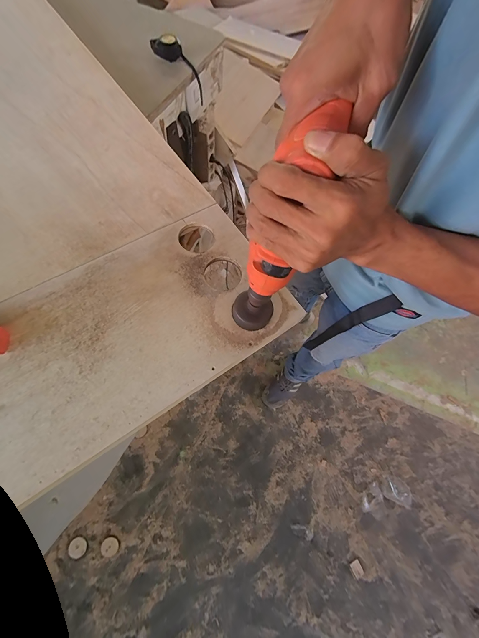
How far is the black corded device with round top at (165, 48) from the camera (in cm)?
71.0
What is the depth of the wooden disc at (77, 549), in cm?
93.4
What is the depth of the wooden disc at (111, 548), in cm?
94.0
